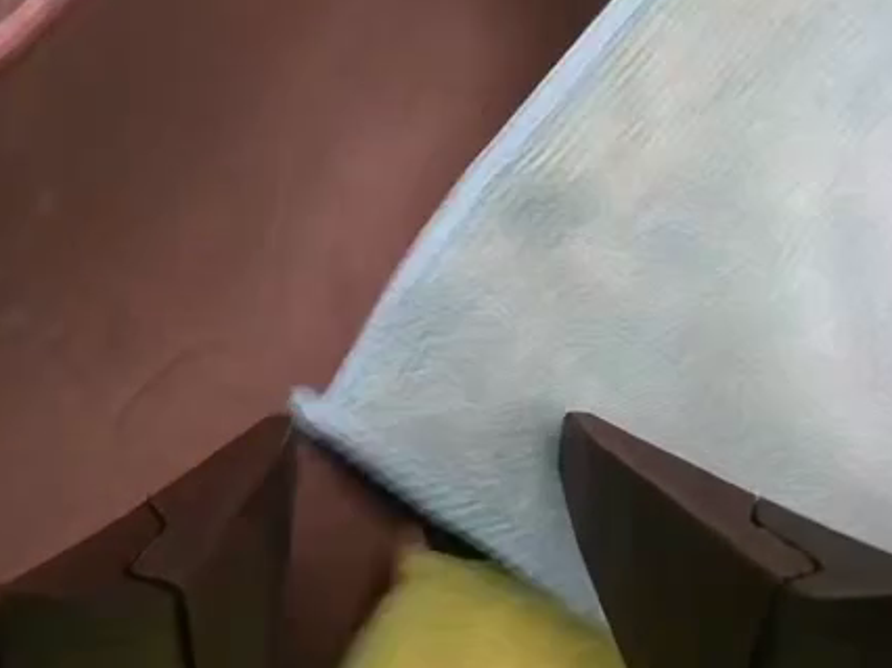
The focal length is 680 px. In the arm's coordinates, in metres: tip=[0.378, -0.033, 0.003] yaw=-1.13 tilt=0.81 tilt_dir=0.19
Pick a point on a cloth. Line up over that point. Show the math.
Cloth: pixel (715, 264)
Spot straight below the gripper: (413, 464)
Error right in the picture: about 0.060 m
Error up in the picture: about 0.040 m
Picture right, in the arm's axes = (cos(yaw), sin(yaw)) = (cos(-1.13), sin(-1.13)) = (0.427, -0.904)
Picture up, in the arm's axes = (-sin(yaw), cos(yaw)) = (0.904, 0.427)
Move = error right * picture right + error up * picture up = 0.060 * (0.427, -0.904) + 0.040 * (0.904, 0.427) = (0.062, -0.037) m
Goal = tip + move = (0.378, -0.033) + (0.062, -0.037) = (0.440, -0.070) m
Distance to move = sqrt(0.062^2 + (-0.037)^2) = 0.072 m
Already lined up (within 0.02 m)? 0.072 >= 0.02, so no
